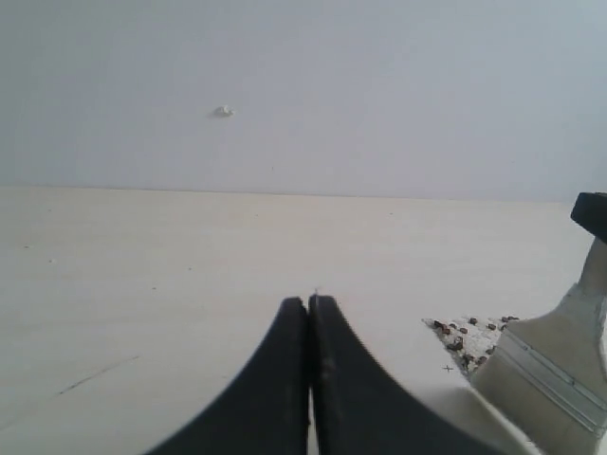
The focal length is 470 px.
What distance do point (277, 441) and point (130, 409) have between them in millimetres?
326

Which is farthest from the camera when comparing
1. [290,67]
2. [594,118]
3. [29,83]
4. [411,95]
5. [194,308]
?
[594,118]

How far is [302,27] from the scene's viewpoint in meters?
0.599

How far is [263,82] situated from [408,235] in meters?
0.297

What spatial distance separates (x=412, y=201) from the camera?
0.800m

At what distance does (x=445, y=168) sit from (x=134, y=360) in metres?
0.587

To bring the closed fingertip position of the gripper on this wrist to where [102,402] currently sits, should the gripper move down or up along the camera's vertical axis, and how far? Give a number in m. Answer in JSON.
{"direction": "down", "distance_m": 0.110}

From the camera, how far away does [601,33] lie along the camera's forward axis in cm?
73.2

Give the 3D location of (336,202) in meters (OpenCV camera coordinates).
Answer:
(0.055, -0.006, 0.742)

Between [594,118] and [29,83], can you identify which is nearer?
[29,83]

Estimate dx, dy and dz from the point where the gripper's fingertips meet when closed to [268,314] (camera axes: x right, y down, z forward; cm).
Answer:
(-3.4, 7.6, 34.3)

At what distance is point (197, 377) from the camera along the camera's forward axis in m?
0.377

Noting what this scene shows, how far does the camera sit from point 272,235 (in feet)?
1.994

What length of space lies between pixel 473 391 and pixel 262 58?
1.481 ft

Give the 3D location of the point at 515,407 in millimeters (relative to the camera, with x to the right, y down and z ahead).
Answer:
(160, 151, 354)

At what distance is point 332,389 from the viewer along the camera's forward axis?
0.076 meters

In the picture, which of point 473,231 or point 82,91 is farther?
point 473,231

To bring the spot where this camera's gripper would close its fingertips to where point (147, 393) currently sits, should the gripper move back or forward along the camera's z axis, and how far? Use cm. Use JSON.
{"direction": "forward", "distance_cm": 23.4}

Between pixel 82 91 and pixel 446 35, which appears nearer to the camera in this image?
pixel 82 91

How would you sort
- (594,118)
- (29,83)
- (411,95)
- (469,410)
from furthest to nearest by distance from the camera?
(594,118) > (411,95) > (29,83) > (469,410)

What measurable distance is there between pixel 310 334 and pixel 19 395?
330 mm

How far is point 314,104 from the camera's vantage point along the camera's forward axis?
661mm

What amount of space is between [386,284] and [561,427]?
0.818 ft

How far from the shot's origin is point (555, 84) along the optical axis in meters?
0.759

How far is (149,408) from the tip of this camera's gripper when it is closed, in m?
0.276

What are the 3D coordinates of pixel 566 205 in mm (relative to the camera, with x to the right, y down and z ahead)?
(518, -1, 922)

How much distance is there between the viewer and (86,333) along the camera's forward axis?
1.307 ft
